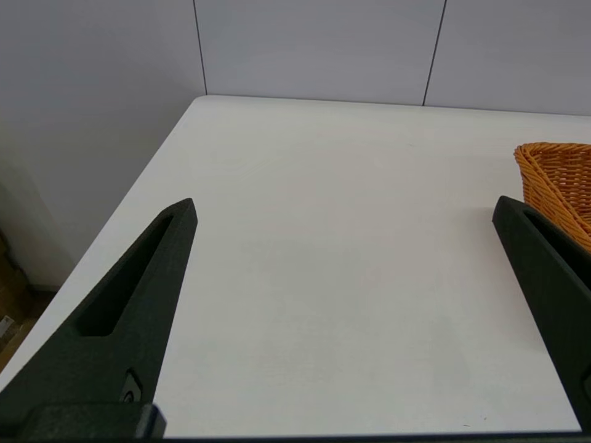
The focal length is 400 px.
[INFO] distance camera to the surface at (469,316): 35 cm
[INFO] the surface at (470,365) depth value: 31 cm
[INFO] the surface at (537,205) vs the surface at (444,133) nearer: the surface at (537,205)
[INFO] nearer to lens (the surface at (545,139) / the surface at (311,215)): the surface at (311,215)
